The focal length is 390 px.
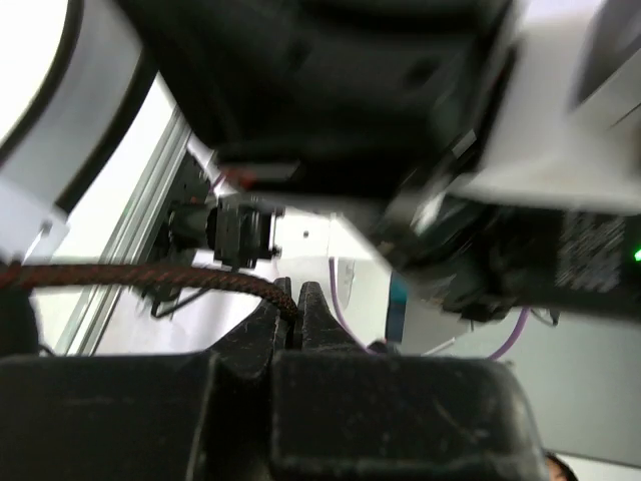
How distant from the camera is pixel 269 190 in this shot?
141 millimetres

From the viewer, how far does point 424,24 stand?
0.092m

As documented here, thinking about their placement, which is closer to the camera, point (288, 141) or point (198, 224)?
point (288, 141)

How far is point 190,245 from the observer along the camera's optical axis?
0.505 metres

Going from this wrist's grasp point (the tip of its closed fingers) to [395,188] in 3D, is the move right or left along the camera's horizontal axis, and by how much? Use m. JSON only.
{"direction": "right", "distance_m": 0.028}

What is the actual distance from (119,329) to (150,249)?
0.098 meters

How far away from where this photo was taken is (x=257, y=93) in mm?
115

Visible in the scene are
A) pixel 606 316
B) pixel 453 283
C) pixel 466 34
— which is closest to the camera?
pixel 466 34

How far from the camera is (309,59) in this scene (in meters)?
0.099

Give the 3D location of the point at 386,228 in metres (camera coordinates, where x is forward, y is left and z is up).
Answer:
(0.156, -0.029, 0.006)

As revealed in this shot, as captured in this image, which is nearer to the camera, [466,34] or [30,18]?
[466,34]

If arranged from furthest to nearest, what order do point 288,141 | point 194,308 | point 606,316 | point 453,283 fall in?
point 194,308 → point 453,283 → point 606,316 → point 288,141

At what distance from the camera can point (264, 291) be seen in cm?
10.9

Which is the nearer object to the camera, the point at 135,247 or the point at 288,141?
the point at 288,141

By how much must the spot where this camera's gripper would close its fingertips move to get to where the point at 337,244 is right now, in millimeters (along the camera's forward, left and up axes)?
(315, -34, 17)

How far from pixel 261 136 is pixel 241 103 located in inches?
0.47

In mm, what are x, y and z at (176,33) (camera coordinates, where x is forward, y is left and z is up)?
(114, 40, 61)

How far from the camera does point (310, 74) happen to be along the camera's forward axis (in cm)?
10.2

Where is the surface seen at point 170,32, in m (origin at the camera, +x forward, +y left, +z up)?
(0.114, 0.042, 0.062)

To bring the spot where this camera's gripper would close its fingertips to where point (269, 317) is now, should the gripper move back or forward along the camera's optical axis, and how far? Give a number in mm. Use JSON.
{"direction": "back", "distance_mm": 45}

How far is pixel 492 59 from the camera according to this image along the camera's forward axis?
0.092 metres

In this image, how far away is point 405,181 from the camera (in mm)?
104

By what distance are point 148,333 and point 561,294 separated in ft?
1.519

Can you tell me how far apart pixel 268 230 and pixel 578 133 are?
0.383 meters

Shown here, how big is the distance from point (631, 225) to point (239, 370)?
13.3 centimetres

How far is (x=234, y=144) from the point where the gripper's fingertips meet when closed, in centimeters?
5.7

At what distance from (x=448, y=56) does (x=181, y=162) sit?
1.603ft
